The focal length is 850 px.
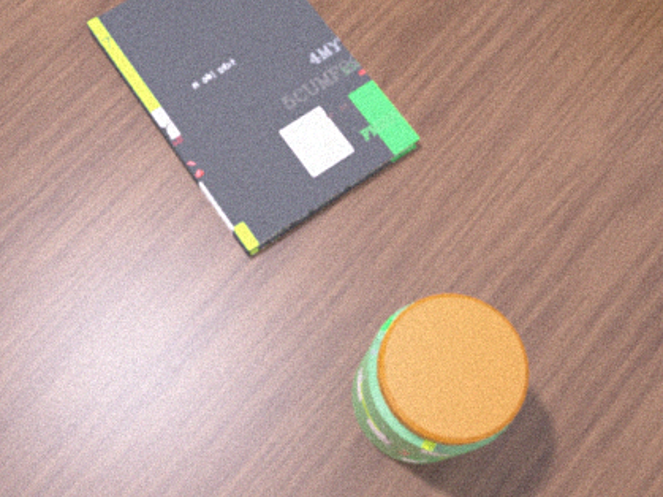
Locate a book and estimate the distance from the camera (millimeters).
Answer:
(252, 91), 484 millimeters

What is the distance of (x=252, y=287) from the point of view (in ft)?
1.52

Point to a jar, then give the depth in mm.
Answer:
[440,379], 350 mm

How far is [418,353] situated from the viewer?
1.157 feet

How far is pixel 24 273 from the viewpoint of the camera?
1.497ft

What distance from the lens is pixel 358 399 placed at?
1.363ft

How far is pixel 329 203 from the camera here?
479 millimetres

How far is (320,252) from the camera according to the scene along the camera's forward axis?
0.47 metres
